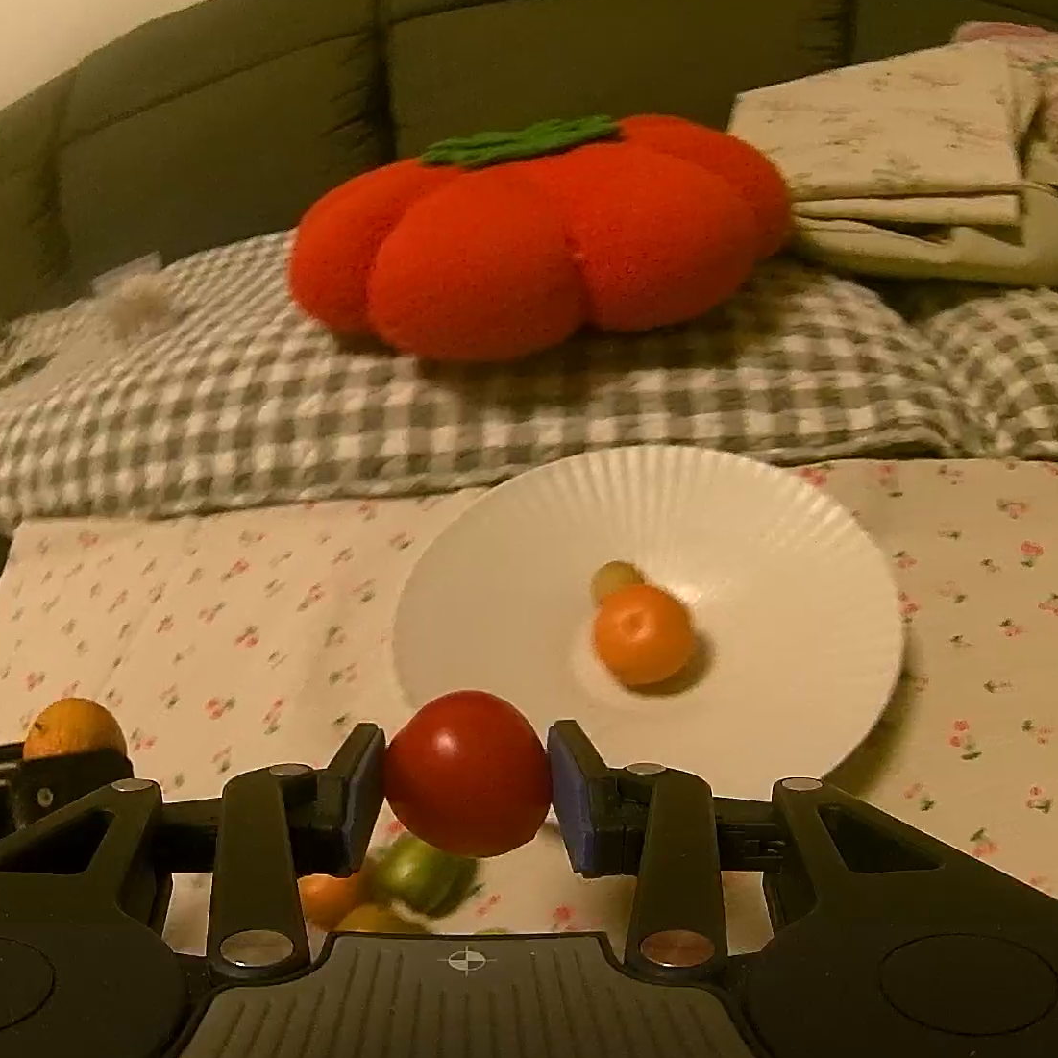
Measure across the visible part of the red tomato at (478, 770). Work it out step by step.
Real span ≈ 3.1 cm
Edges: (415, 834), (527, 722)
Apparent span = √((527 − 415)² + (834 − 722)²) = 158 px
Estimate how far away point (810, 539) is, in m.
0.296
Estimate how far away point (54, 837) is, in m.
0.073
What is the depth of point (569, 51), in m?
0.682
